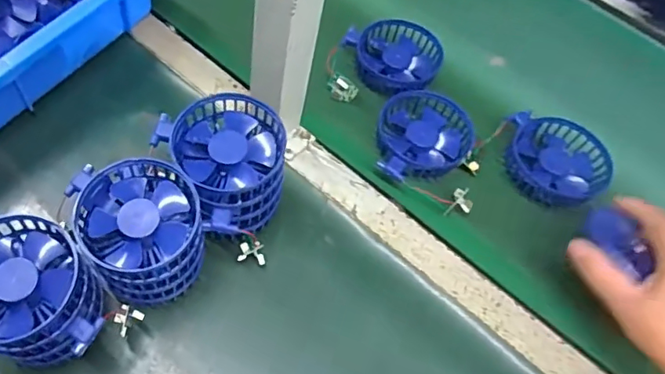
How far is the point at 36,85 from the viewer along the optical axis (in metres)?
0.454

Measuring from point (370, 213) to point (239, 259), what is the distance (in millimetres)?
131

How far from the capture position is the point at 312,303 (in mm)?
447

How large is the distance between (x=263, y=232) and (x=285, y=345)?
0.318ft

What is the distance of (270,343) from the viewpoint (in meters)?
0.435

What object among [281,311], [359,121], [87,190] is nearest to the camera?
[87,190]

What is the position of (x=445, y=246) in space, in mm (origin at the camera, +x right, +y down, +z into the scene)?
(96, 53, 488)

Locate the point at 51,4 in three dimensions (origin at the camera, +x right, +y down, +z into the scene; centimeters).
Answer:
(-28.1, -18.4, 47.9)

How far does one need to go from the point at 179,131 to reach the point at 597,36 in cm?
55.9

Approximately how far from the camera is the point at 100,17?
477mm

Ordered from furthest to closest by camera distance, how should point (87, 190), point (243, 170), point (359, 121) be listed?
point (359, 121) → point (243, 170) → point (87, 190)

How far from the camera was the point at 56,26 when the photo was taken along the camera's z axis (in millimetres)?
433

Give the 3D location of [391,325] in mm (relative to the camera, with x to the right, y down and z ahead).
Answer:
(46, 116, 447)

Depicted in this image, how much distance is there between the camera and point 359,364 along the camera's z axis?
0.437 m

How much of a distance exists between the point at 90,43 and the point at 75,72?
33mm

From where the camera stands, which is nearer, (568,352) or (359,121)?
(568,352)

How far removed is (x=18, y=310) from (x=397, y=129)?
1.223 ft

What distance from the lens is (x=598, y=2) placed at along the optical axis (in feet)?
2.282

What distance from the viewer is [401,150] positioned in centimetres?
52.0

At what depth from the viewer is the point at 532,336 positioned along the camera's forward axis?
466mm

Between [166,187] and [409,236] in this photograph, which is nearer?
[166,187]

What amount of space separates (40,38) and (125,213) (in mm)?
203

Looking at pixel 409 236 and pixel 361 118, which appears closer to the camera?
pixel 409 236
